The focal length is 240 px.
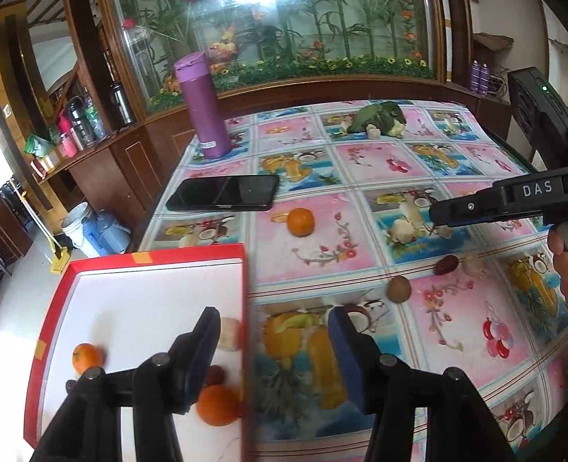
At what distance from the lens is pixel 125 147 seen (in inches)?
44.73

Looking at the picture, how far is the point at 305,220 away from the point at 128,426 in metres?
0.276

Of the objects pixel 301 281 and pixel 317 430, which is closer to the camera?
pixel 317 430

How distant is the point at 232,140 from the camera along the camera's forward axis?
0.525m

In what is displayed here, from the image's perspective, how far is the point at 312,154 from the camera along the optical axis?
0.418 metres

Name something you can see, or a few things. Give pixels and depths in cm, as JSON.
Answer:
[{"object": "red-rimmed white tray", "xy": [150, 258], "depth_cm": 24.6}, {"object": "pale chunk", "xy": [229, 332], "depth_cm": 17.8}, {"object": "dark date", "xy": [215, 375], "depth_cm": 15.9}, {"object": "kiwi", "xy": [398, 289], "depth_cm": 19.2}, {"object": "purple bottle", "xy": [202, 106], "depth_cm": 39.6}, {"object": "black phone", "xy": [223, 193], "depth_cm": 34.5}]

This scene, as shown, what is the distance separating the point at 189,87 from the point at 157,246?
0.292 meters

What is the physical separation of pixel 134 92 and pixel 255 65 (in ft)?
2.275

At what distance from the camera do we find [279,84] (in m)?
1.096

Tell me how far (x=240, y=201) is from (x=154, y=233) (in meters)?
0.132

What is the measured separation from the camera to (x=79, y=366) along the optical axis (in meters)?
0.140

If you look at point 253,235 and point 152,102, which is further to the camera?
point 152,102

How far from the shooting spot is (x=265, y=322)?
20.9 cm

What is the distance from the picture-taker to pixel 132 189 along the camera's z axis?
1281mm

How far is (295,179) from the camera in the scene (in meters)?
0.365

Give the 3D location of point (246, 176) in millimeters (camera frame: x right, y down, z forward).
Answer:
(-57, -84, 369)

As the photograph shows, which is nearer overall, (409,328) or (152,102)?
(409,328)

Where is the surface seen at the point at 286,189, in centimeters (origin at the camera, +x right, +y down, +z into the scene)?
(0.3, -5.9, 34.8)
